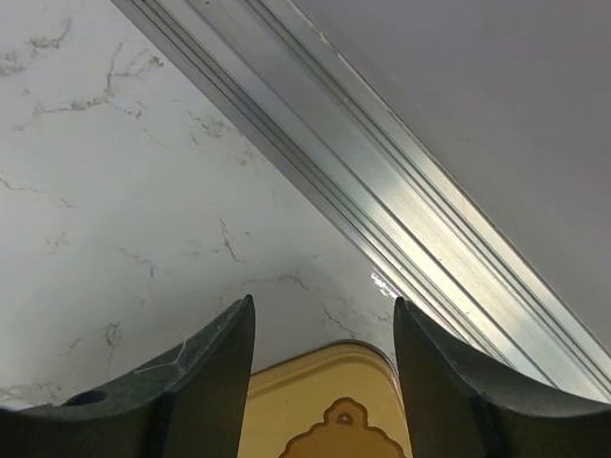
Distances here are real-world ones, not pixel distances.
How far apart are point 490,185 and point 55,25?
0.739ft

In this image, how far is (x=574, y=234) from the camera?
0.255m

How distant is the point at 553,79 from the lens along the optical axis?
232mm

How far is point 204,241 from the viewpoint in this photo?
0.215 meters

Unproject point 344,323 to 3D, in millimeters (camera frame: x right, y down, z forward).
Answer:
(19, 46, 221)

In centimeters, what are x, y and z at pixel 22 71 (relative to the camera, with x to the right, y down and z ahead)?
(-12.2, -6.8, 20.4)

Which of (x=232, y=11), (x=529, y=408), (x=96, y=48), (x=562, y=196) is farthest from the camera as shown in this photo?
(x=562, y=196)

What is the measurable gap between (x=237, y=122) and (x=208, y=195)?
0.116 feet

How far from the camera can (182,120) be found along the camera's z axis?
0.207 metres

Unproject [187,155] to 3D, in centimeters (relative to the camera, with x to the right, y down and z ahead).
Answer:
(-5.3, -3.3, 20.9)

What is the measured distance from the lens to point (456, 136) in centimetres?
24.6

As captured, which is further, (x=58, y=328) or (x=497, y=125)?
(x=497, y=125)

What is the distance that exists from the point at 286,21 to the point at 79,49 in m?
0.097

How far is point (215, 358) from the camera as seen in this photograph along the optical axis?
9.8 cm

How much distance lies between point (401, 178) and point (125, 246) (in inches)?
5.65

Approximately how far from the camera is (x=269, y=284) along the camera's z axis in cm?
21.8

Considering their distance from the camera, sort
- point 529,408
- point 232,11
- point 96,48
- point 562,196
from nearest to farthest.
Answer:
point 529,408
point 96,48
point 232,11
point 562,196

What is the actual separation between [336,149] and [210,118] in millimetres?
63

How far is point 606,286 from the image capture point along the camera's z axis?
0.851 ft

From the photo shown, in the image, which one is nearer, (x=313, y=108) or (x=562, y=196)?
(x=313, y=108)

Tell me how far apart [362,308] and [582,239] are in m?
0.142

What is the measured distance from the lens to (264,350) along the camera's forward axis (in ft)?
0.732

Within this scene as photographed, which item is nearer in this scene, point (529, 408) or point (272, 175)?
point (529, 408)
